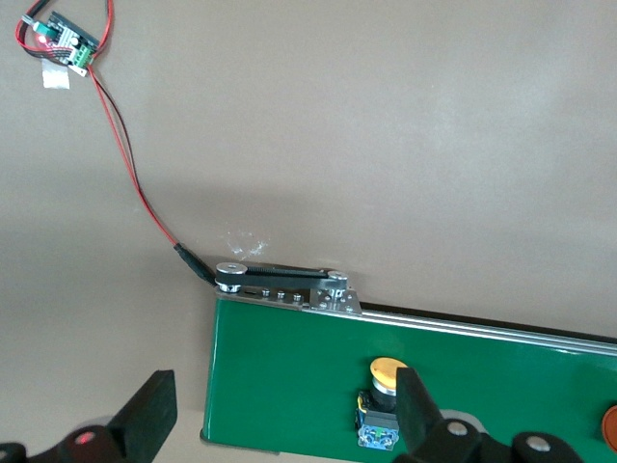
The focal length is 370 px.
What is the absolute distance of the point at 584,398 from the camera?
1.142 ft

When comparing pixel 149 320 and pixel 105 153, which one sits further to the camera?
pixel 149 320

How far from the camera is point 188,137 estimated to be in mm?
372

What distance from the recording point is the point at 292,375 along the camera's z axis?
348 millimetres

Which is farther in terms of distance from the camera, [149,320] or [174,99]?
[149,320]

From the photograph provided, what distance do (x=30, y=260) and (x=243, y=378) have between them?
0.266 meters

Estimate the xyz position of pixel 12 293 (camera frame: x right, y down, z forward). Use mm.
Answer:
(-329, 64, 406)

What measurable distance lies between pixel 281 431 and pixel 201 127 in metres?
0.307

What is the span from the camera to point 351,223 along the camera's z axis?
38.9cm

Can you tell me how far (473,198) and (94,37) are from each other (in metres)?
0.404

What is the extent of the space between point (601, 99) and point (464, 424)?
399 mm

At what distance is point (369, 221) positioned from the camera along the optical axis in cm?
38.8

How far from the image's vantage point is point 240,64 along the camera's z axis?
0.358 m

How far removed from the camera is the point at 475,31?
351 millimetres

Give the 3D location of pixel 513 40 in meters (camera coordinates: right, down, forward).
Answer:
(0.192, -0.186, 0.352)

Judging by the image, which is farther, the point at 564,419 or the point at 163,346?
the point at 163,346

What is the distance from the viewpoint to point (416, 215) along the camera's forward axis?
0.387 metres

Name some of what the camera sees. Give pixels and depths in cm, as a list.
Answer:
- dark-green belt (288,367): 34.7 cm
- small circuit board (63,38): 34.4 cm
